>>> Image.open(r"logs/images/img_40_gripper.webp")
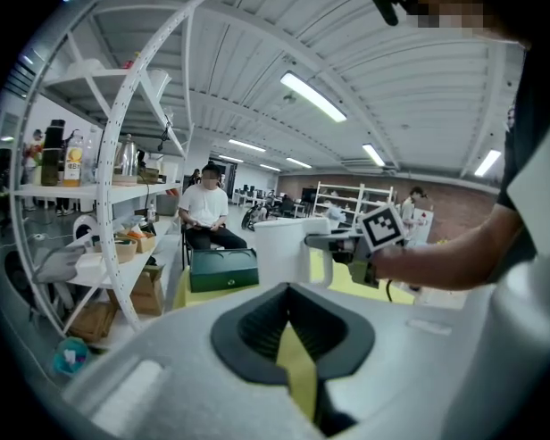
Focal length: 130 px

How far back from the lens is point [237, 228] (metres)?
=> 3.47 meters
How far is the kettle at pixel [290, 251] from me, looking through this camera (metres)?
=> 0.28 meters
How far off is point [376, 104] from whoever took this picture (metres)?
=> 1.43 meters
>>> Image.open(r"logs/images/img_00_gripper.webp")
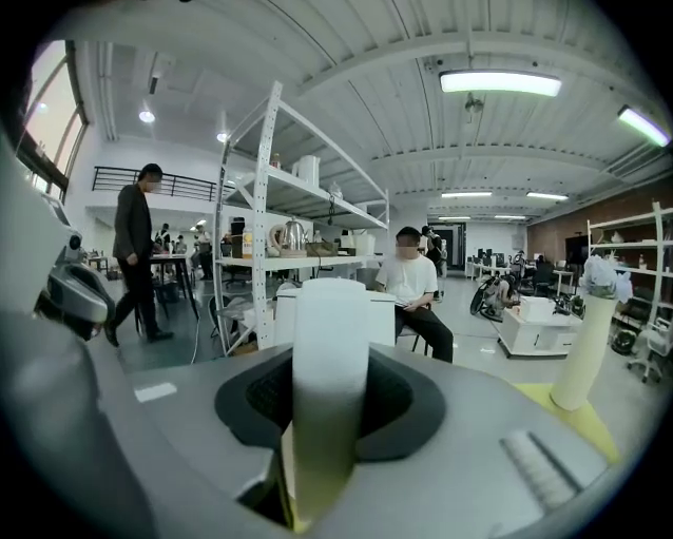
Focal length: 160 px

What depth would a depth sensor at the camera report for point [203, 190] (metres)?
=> 4.52 meters
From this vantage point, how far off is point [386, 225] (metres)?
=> 2.16 meters
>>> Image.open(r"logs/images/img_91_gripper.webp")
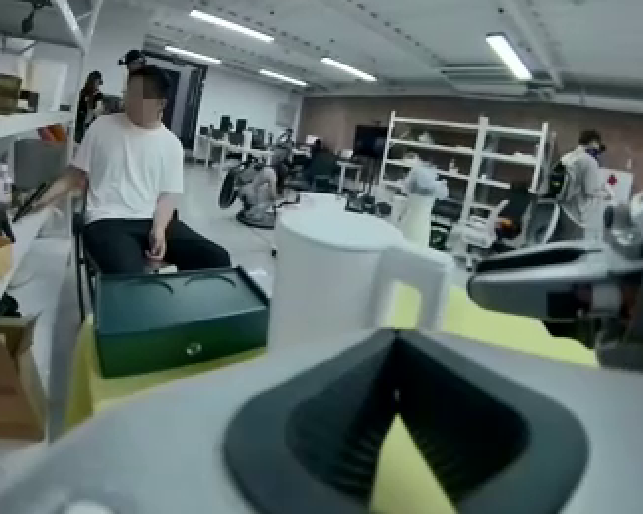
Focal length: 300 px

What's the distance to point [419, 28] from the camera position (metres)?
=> 3.03 meters
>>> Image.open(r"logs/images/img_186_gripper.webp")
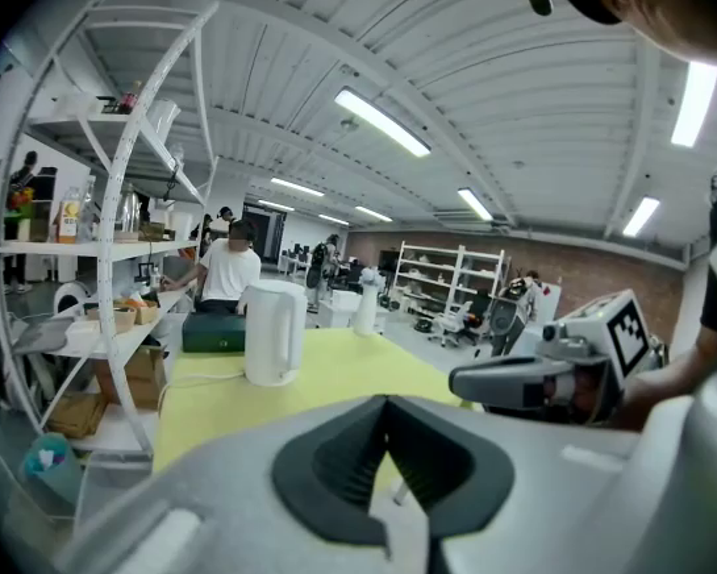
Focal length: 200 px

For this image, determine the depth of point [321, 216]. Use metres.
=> 5.59 meters
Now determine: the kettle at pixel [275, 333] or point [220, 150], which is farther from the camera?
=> point [220, 150]
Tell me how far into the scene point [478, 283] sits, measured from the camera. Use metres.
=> 4.19 meters
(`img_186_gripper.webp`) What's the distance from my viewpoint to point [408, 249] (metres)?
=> 5.42 meters
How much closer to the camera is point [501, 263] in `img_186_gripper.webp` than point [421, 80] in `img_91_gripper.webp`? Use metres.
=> 0.95 meters
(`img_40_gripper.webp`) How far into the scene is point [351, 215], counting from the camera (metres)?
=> 4.27 meters
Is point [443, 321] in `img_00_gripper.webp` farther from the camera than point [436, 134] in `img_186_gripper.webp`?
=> yes
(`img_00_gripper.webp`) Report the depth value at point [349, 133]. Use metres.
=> 1.96 meters
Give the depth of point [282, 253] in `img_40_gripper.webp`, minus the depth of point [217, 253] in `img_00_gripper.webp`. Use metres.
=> -0.64 meters
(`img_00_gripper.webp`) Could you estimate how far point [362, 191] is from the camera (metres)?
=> 1.93 meters
